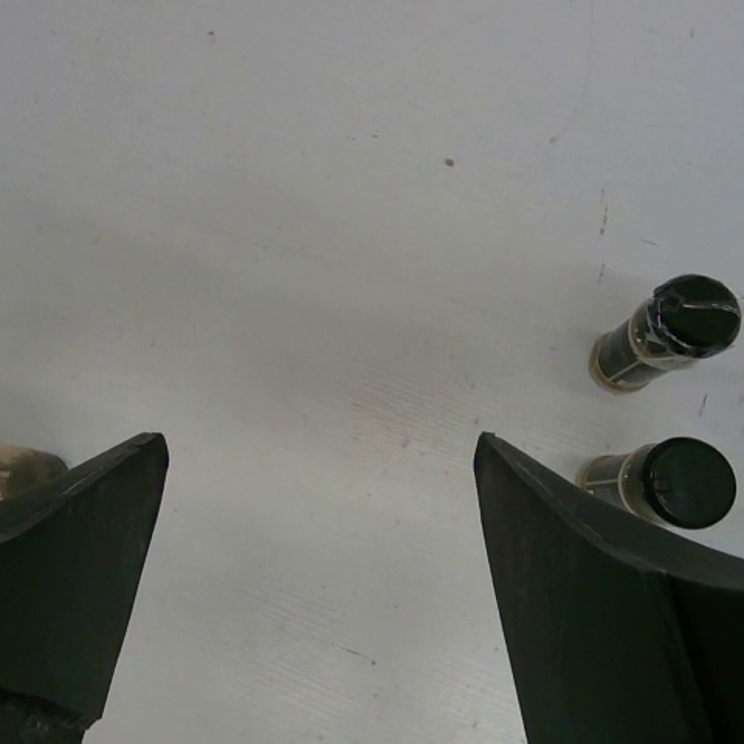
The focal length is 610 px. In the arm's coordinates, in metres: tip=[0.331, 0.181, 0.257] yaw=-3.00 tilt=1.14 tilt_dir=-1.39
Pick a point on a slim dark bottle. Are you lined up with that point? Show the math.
Slim dark bottle: at (687, 324)
Spot straight below the gripper: (365, 501)
Offset right in the image ≈ 0.155 m
Offset up in the image ≈ 0.075 m
Image right, in the arm's axes = (cos(yaw), sin(yaw)) = (cos(-3.00), sin(-3.00)) = (-0.990, -0.141)
Image up, in the arm's axes = (-sin(yaw), cos(yaw)) = (0.141, -0.990)
Move = offset right * image right + offset up * image up = 0.155 * (-0.990, -0.141) + 0.075 * (0.141, -0.990) = (-0.143, -0.096) m
Target = tip + move = (0.331, 0.181) + (-0.143, -0.096) = (0.188, 0.085) m
Length of the move = sqrt((-0.143)^2 + (-0.096)^2) = 0.172 m
Lined up (within 0.02 m)? 0.172 >= 0.02, so no
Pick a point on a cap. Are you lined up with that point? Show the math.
Cap: at (690, 481)
Spot straight below the gripper: (365, 501)
Offset right in the image ≈ 0.149 m
Offset up in the image ≈ 0.003 m
Image right, in the arm's axes = (cos(yaw), sin(yaw)) = (cos(-3.00), sin(-3.00)) = (-0.990, -0.141)
Image up, in the arm's axes = (-sin(yaw), cos(yaw)) = (0.141, -0.990)
Move = offset right * image right + offset up * image up = 0.149 * (-0.990, -0.141) + 0.003 * (0.141, -0.990) = (-0.147, -0.024) m
Target = tip + move = (0.331, 0.181) + (-0.147, -0.024) = (0.184, 0.157) m
Length of the move = sqrt((-0.147)^2 + (-0.024)^2) = 0.149 m
Lined up (within 0.02 m)? 0.149 >= 0.02, so no
